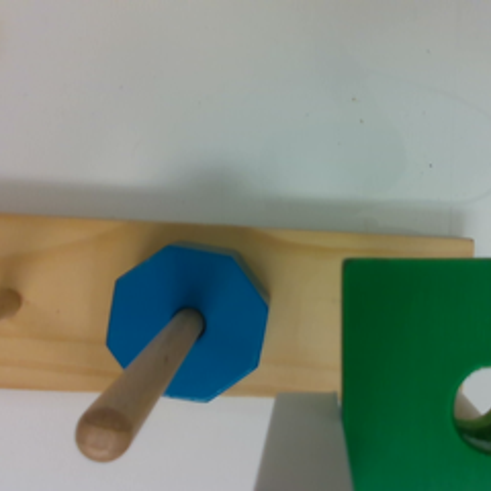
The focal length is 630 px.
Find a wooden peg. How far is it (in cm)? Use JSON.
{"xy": [136, 393], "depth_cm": 17.1}
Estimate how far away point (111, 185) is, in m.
0.325
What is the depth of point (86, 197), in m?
0.325
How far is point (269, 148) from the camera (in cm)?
32.7
